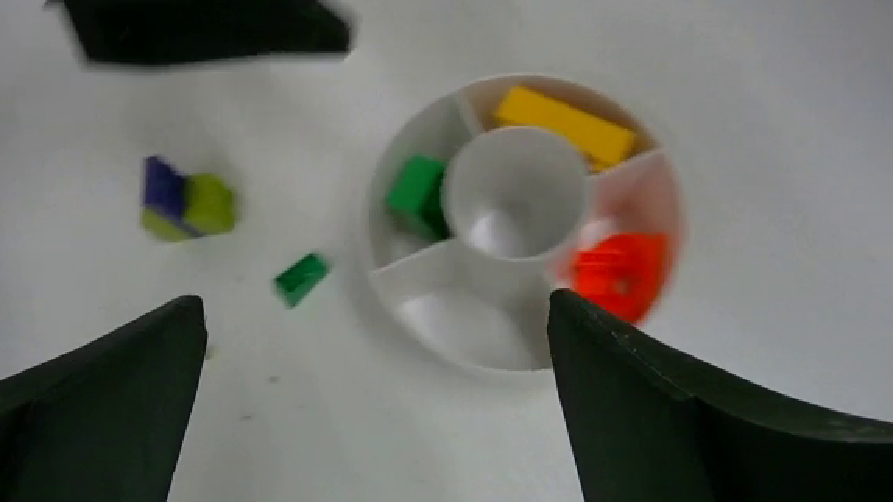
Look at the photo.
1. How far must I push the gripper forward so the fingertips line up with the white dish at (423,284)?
10.8 centimeters
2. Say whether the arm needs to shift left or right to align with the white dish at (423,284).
right
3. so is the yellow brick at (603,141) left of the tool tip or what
no
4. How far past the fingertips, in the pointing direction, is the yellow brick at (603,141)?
13.8 centimeters
